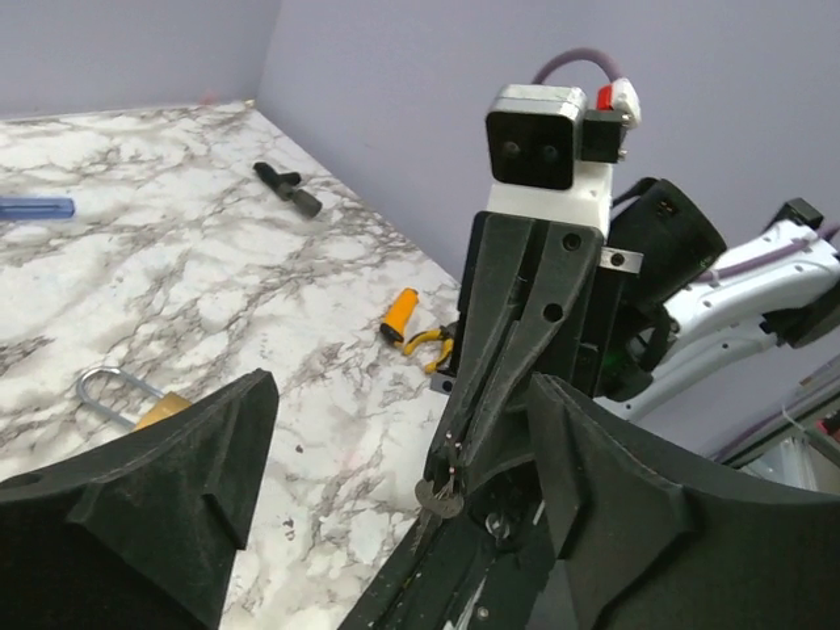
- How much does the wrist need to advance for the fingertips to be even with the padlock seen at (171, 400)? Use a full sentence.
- Projected onto the approach axis, the distance from the fingertips to the padlock seen at (171, 400) comes to 173 mm.
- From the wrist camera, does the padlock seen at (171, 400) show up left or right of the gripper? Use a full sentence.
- Horizontally, the padlock seen at (171, 400) is offset from the gripper to the left.
